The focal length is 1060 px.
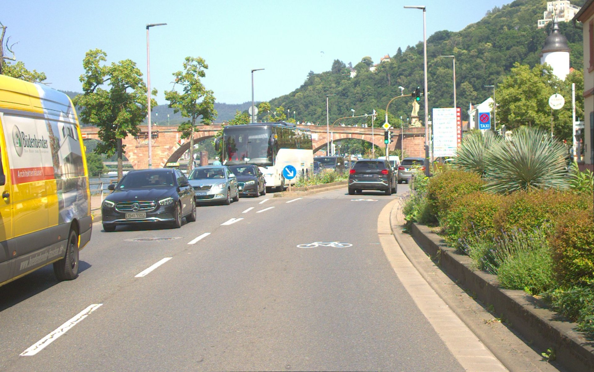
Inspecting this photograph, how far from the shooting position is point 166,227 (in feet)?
87.6

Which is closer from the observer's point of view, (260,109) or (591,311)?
(591,311)

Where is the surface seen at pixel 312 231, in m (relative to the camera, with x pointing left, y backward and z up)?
(-0.39, -23.45, -1.09)

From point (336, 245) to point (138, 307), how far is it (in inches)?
315

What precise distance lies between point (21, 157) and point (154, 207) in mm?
13581

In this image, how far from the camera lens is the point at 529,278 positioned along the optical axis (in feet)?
31.2

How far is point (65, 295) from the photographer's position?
12.9 meters

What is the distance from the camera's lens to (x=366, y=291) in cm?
1231

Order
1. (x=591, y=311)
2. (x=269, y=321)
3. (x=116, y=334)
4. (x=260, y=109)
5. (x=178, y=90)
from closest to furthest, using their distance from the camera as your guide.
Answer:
(x=591, y=311) → (x=116, y=334) → (x=269, y=321) → (x=178, y=90) → (x=260, y=109)

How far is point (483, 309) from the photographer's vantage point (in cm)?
1051

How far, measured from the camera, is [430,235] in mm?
17689

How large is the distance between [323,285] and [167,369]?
5.32 meters

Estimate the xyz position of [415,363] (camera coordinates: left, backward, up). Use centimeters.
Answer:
(-89, -790, -134)

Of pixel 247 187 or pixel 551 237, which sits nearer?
pixel 551 237

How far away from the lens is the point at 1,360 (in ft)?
27.9

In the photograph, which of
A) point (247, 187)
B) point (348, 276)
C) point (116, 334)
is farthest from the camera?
point (247, 187)

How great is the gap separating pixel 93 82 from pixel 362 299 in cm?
3698

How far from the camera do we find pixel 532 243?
33.6 feet

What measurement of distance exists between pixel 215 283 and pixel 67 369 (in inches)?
216

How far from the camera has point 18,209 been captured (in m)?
11.3

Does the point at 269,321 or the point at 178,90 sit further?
the point at 178,90

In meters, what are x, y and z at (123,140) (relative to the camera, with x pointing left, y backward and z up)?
(7.77, -48.01, 1.87)

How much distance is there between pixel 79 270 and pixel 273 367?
681 cm
